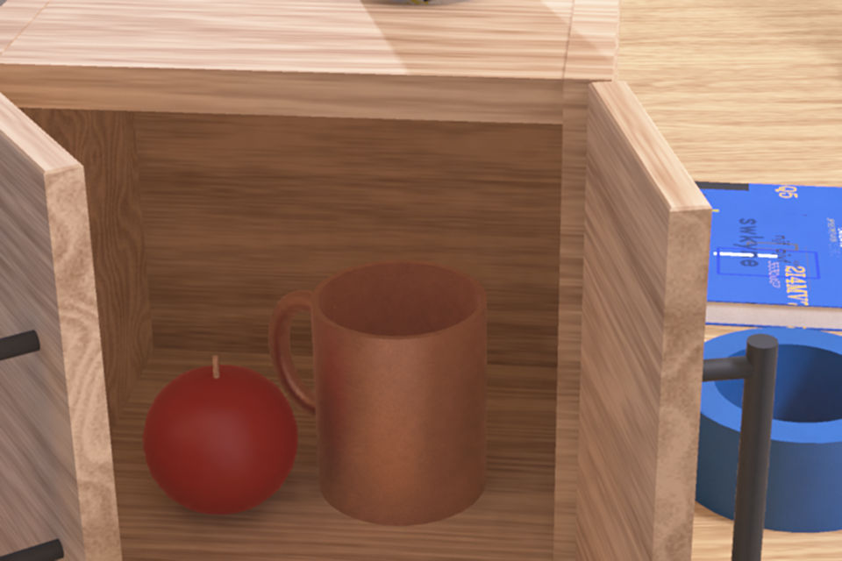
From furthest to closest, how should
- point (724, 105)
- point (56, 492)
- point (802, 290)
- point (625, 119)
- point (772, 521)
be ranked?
point (724, 105)
point (802, 290)
point (772, 521)
point (56, 492)
point (625, 119)

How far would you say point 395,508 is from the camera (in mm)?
847

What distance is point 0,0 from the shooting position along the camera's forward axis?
166.03 inches

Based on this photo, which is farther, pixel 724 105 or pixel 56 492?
pixel 724 105

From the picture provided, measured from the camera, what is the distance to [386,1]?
798mm

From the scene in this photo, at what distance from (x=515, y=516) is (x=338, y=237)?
0.18 meters

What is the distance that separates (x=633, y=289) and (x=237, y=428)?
0.762ft

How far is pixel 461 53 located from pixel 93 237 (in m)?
0.23

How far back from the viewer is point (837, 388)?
3.067ft

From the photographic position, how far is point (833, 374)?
933 millimetres

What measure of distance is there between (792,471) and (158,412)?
284mm

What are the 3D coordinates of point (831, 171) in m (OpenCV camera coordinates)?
(0.267, -0.071, 1.249)

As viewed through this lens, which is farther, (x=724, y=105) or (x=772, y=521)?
(x=724, y=105)

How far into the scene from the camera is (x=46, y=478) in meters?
0.73

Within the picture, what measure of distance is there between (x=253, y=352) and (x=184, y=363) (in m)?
0.04

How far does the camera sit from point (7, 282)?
71.1 cm

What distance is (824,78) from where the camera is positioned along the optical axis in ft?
4.60

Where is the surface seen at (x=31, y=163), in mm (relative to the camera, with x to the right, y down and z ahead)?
(-132, -40, 649)

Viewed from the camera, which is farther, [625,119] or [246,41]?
[246,41]

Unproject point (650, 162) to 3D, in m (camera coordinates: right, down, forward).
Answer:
(0.077, -0.039, 0.640)

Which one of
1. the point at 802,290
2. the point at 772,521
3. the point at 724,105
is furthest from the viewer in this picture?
the point at 724,105

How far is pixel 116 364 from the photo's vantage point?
3.054 feet

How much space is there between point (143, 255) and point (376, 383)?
0.671 ft
